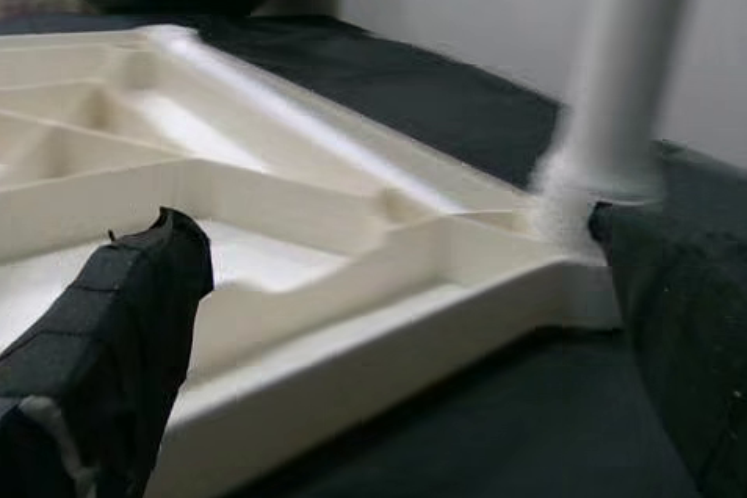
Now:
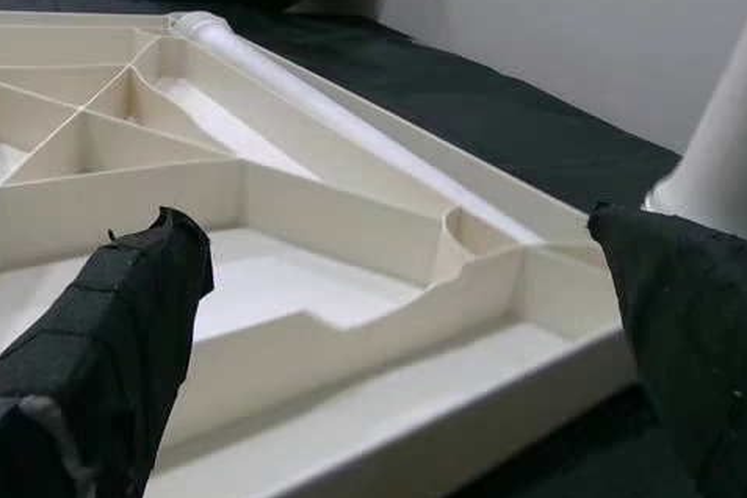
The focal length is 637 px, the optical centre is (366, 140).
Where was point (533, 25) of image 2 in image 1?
[481, 13]
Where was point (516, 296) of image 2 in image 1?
[440, 261]
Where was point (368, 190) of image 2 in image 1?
[315, 177]
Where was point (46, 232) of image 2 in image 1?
[28, 233]
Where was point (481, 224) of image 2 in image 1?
[408, 200]
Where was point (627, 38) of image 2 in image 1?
[564, 20]
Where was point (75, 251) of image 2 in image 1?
[52, 247]
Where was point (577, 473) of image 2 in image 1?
[470, 388]
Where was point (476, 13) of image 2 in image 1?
[429, 5]
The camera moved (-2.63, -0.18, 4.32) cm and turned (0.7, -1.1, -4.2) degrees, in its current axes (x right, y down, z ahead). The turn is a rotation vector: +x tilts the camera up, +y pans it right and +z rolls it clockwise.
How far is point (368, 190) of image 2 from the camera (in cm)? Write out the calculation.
Match in image 1: (315, 177)
Lens distortion: small
Without the rotation = (315, 177) rotated by (-0.7, 1.1, 4.2) degrees = (324, 181)
Shift in x = 324 - 368 = -44 px
Pixels from centre = 324 - 366 = -42 px
Depth = (focal length * move right - pixels from centre * move ahead) / shift = (637 * (-2.63) - (-42) * 4.32) / (-44) = (-1675.31 - (-181.44)) / (-44) = -1493.87 / (-44) = 34.0 cm
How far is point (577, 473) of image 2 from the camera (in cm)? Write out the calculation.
Match in image 1: (470, 388)
Lens distortion: small
Without the rotation = (470, 388) rotated by (-0.7, 1.1, 4.2) degrees = (464, 405)
Shift in x = 464 - 577 = -113 px
Pixels from centre = 464 - 366 = 98 px
Depth = (focal length * move right - pixels from centre * move ahead) / shift = (637 * (-2.63) - 98 * 4.32) / (-113) = (-1675.31 - 423.36) / (-113) = -2098.67 / (-113) = 18.6 cm
